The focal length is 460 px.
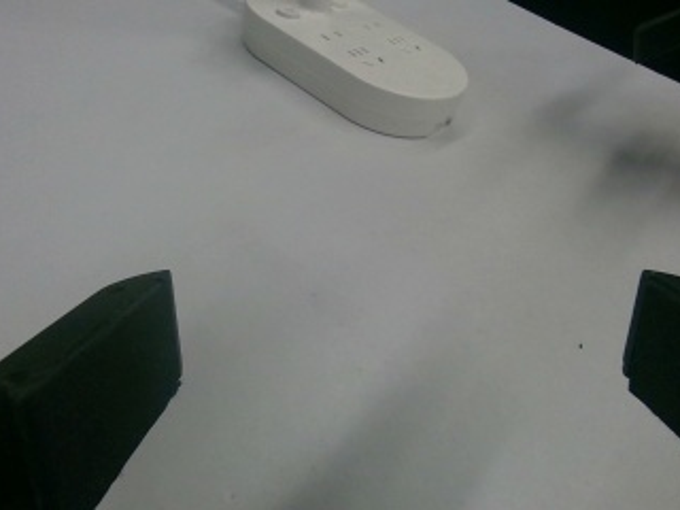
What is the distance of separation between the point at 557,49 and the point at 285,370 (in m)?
0.46

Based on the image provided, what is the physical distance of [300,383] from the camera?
0.589ft

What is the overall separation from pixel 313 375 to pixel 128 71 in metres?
0.23

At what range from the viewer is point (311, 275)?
0.705ft

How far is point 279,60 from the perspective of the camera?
0.32 metres

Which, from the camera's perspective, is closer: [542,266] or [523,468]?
[523,468]

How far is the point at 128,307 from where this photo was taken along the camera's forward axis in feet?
0.24

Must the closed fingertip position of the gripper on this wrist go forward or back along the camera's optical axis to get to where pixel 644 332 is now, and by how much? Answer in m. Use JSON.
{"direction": "back", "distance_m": 0.034}

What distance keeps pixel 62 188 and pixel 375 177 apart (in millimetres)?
160

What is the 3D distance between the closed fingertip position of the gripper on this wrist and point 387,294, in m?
0.10

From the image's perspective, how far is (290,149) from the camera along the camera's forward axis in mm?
273

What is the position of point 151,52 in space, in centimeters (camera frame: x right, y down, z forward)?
(-12.5, -13.5, 31.2)

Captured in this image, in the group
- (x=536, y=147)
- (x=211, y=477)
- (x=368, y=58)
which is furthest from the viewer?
(x=536, y=147)

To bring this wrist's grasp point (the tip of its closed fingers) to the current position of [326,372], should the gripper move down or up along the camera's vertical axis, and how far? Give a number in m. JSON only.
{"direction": "down", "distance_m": 0.040}

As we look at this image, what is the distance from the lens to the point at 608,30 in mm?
555

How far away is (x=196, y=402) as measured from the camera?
168 mm

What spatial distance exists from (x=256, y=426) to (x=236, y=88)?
0.726 feet

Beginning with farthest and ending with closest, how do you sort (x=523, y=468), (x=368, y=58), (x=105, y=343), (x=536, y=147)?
1. (x=536, y=147)
2. (x=368, y=58)
3. (x=523, y=468)
4. (x=105, y=343)

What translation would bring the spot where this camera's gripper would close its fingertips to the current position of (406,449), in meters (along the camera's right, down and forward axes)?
(0.011, 0.065, 0.057)

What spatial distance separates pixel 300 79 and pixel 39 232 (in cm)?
18.6

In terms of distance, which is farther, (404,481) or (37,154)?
(37,154)

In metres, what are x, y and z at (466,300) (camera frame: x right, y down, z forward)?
(0.062, 0.022, 0.223)

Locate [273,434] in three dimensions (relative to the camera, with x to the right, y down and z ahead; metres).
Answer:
(-0.024, 0.064, 0.165)

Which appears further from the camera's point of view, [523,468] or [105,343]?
[523,468]

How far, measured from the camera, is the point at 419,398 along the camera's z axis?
7.27 inches

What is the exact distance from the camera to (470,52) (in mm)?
419

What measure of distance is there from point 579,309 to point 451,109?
5.95 inches
